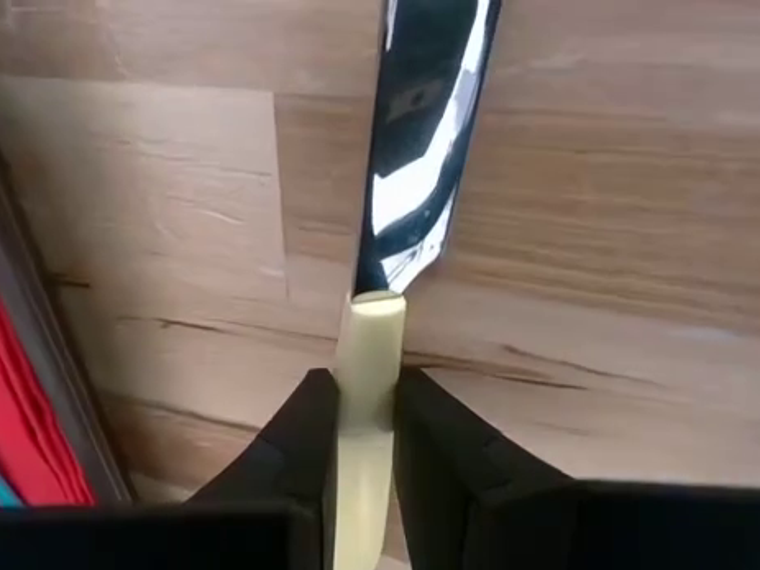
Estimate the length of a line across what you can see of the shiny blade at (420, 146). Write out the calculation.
Actual span ≈ 1.5 cm
Endpoints: (371, 141), (466, 152)
Apparent span = √((466 − 371)² + (152 − 141)²) = 96 px
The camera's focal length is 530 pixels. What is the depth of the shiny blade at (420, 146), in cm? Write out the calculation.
Depth = focal length × actual span ÷ apparent span = 530 × 1.5 ÷ 96 = 8.3 cm
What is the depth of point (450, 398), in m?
0.086
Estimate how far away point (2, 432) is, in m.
0.176
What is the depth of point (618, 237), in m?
0.087
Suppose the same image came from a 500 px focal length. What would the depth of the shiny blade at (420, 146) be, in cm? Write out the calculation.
Depth = focal length × actual span ÷ apparent span = 500 × 1.5 ÷ 96 = 7.8 cm
